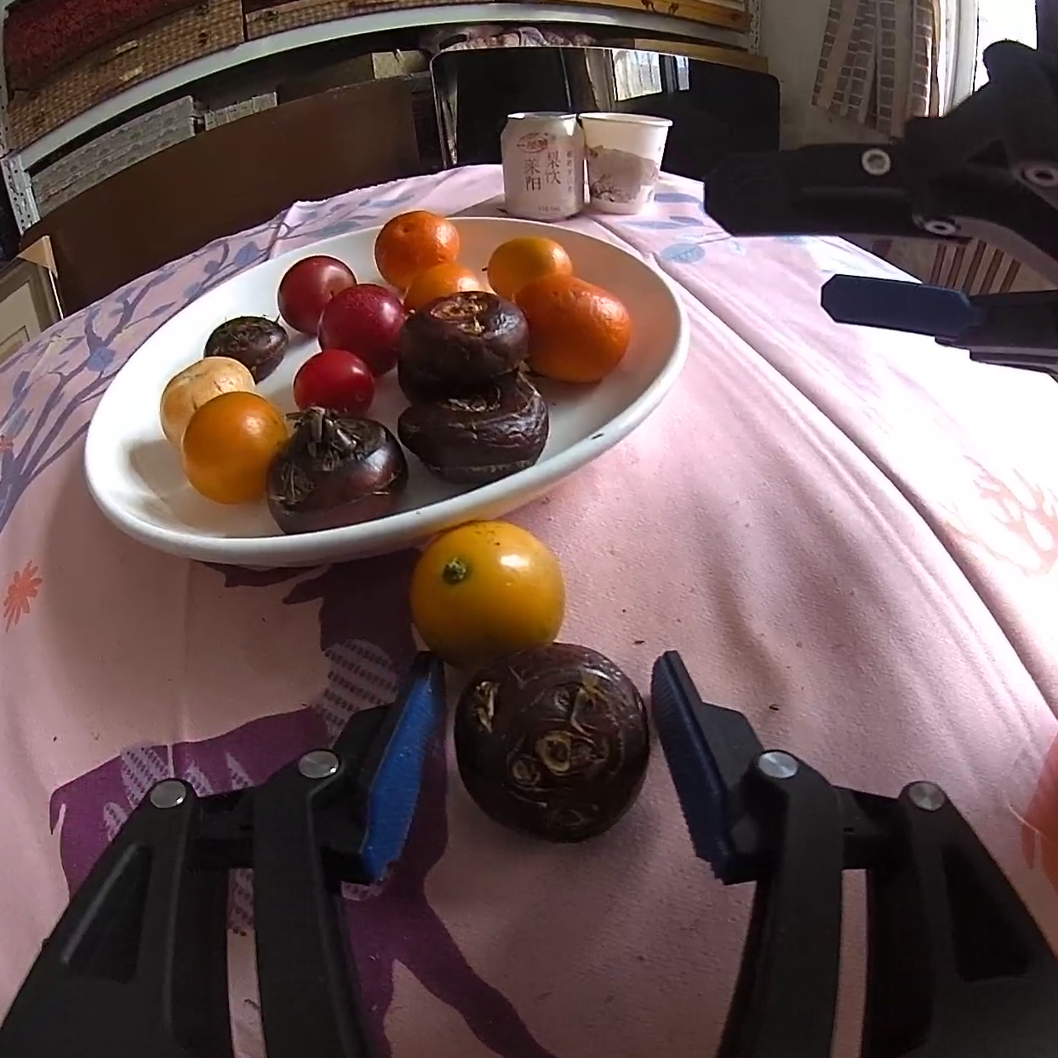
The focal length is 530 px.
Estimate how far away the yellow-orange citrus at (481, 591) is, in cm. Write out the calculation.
True span ≈ 3.5 cm
Endpoints: (412, 614), (560, 566)
Span in pixels = √((560 − 412)² + (614 − 566)²) = 156 px
Distance = focal length × true span / span in pixels = 530 × 3.5 / 156 = 11.9 cm
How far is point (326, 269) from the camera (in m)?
0.214
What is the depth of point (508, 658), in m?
0.108
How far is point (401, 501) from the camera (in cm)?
14.8
